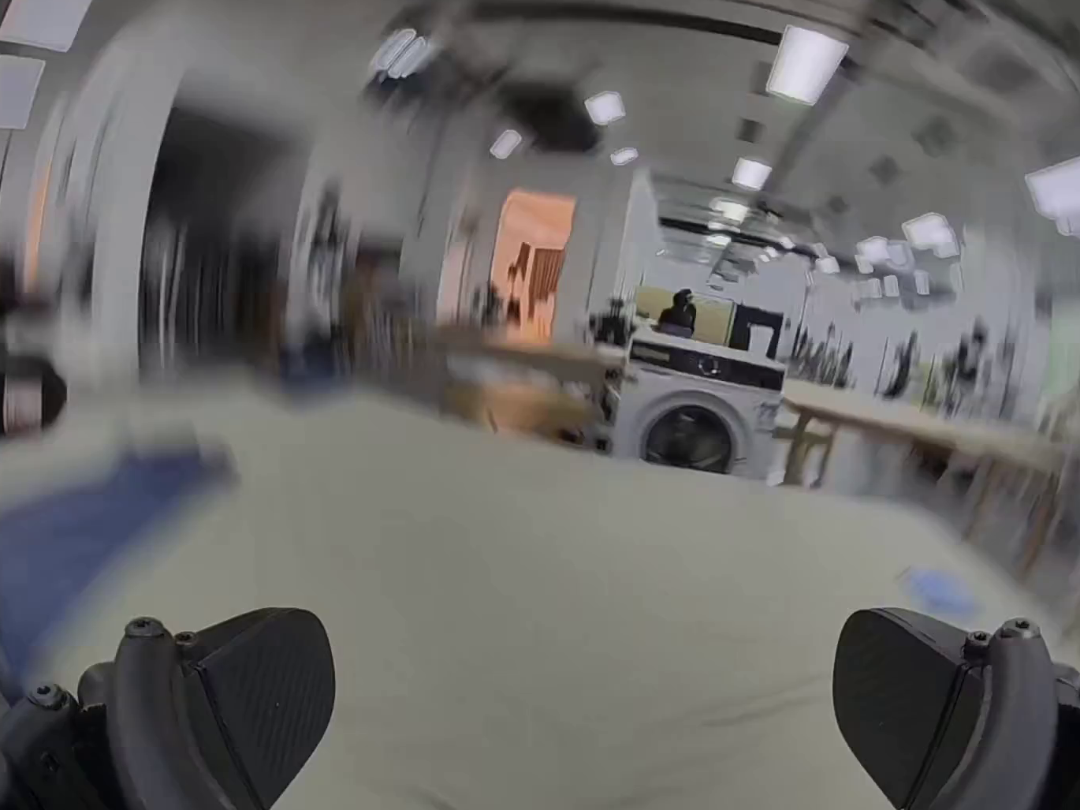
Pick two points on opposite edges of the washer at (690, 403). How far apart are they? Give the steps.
Real size ≈ 58.6 cm
Endpoints: (620, 390), (775, 419)
Apparent size = √((775 − 620)² + (419 − 390)²) = 158 px
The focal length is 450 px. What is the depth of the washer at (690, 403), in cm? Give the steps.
Depth = focal length × real size / apparent size = 450 × 58.6 / 158 = 166.9 cm
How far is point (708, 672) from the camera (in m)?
0.42
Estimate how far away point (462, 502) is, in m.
0.86
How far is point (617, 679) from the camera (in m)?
0.42
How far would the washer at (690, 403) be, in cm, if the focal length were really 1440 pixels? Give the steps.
Depth = focal length × real size / apparent size = 1440 × 58.6 / 158 = 534.1 cm
